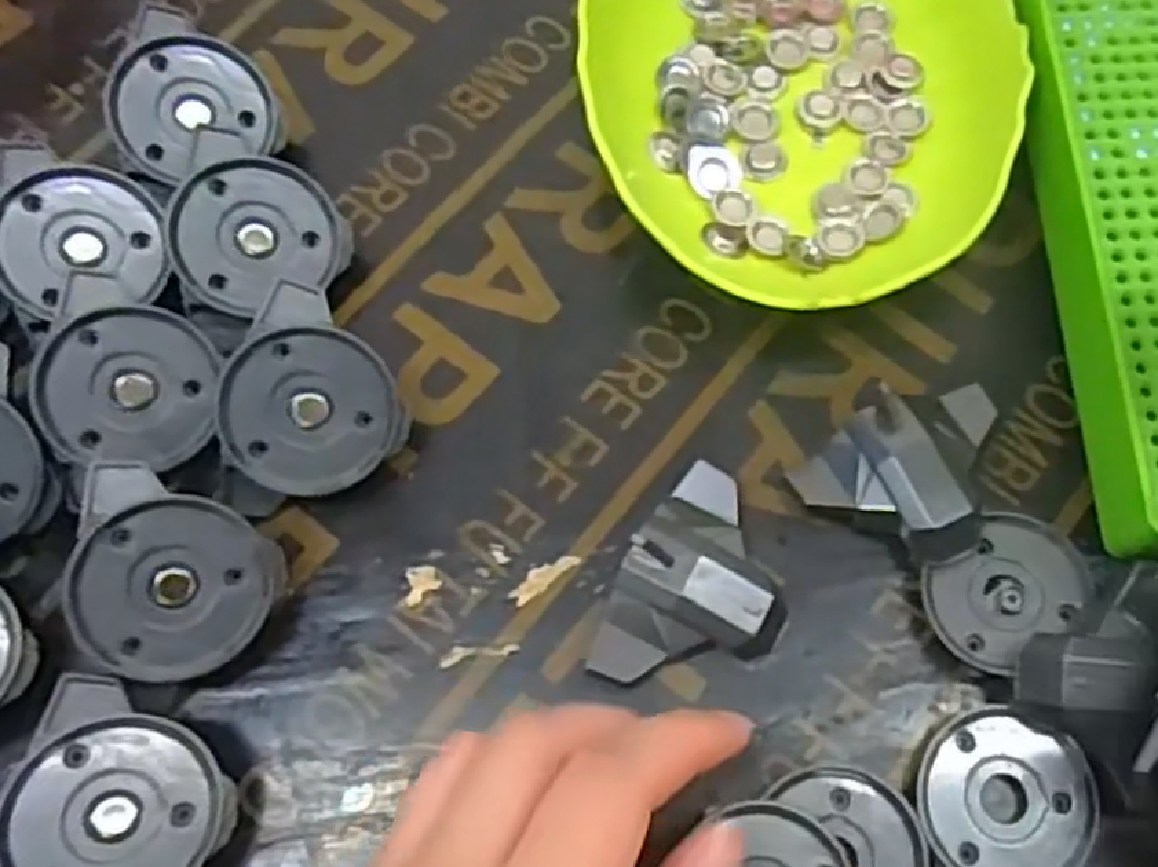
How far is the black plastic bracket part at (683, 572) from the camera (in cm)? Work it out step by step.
Edge pixels: (696, 460), (695, 653)
Physical size ~ 4.8 cm
Apparent size = sqrt((696 - 695)**2 + (653 - 460)**2) = 193 px
Focal length ~ 1040 px
Distance = focal length * physical size / apparent size = 1040 * 4.8 / 193 = 25.9 cm
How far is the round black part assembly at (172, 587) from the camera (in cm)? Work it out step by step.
Edge pixels: (60, 582), (286, 581)
Physical size ~ 5.5 cm
Apparent size = sqrt((286 - 60)**2 + (582 - 581)**2) = 226 px
Distance = focal length * physical size / apparent size = 1040 * 5.5 / 226 = 25.3 cm
